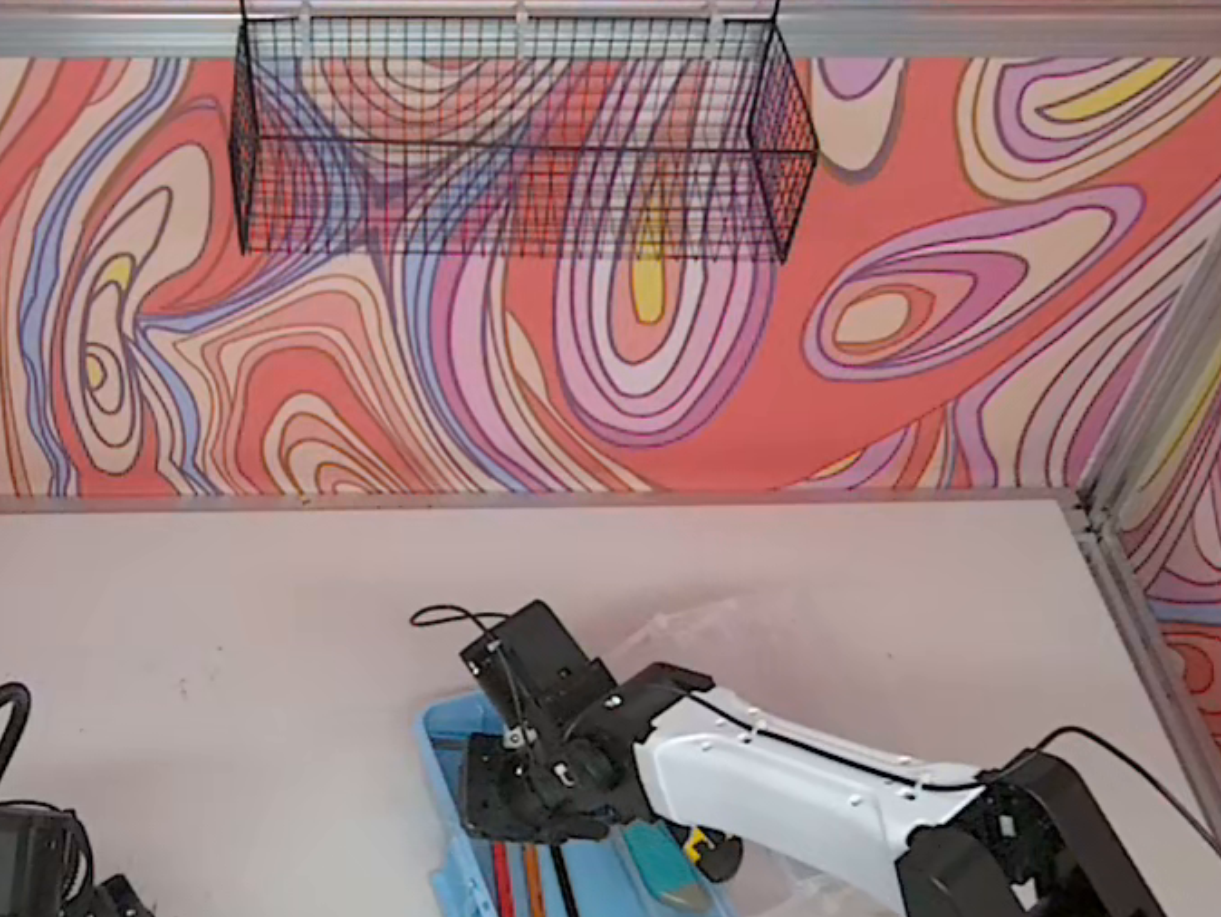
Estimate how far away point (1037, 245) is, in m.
1.091
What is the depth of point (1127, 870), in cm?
55.8
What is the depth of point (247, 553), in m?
1.259
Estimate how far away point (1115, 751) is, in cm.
56.4
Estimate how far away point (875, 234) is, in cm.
107.0
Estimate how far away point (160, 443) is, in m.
1.235
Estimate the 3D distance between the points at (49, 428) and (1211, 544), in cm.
102.1
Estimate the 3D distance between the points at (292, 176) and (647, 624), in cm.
44.6
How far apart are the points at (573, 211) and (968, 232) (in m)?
0.323
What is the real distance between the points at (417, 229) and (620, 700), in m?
0.513
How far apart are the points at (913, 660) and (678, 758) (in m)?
0.539
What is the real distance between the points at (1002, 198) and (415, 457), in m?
0.536
